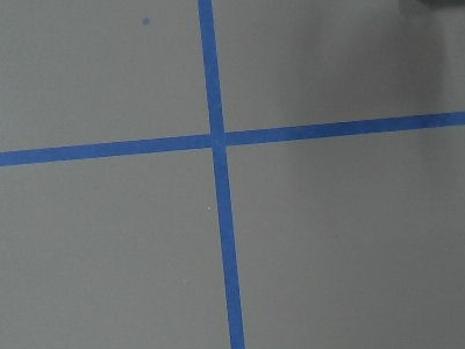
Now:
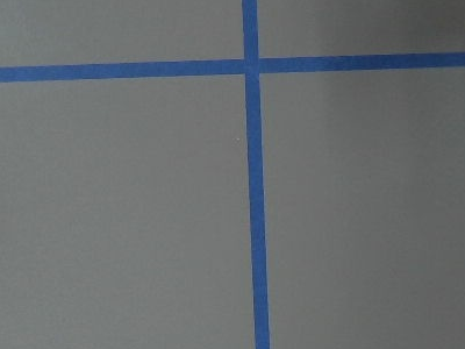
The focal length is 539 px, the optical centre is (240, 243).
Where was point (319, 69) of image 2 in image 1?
[281, 139]
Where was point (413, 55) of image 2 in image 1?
[369, 121]
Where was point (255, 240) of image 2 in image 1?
[230, 303]
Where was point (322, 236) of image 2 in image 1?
[295, 296]
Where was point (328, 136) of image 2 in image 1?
[294, 201]
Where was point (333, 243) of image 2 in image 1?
[305, 302]
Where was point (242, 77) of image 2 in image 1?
[210, 150]
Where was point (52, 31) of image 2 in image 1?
[29, 118]
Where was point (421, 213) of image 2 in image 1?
[388, 268]
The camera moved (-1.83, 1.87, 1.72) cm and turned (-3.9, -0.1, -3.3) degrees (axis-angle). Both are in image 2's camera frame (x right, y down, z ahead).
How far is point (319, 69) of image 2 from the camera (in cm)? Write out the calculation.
Match in image 1: (281, 139)
Lens distortion: small
Without the rotation = (281, 139) rotated by (3.9, 0.1, 3.3) degrees = (290, 103)
Shift in y = 103 − 69 = 34 px
Pixels from centre = 103 − 243 = -140 px
Depth = (focal length × move down − pixels from centre × move ahead) / shift = (539 × 1.87 − (-140) × 1.72) / 34 = (1007.93 − (-240.8)) / 34 = 1248.73 / 34 = 36.7 cm
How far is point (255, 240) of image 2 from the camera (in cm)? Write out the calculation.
Match in image 1: (230, 303)
Lens distortion: small
Without the rotation = (230, 303) rotated by (3.9, 0.1, 3.3) degrees = (229, 265)
Shift in x = 229 − 255 = -26 px
Pixels from centre = 229 − 240 = -11 px
Depth = (focal length × move right − pixels from centre × move ahead) / shift = (539 × (-1.83) − (-11) × 1.72) / (-26) = (-986.37 − (-18.92)) / (-26) = -967.45 / (-26) = 37.2 cm
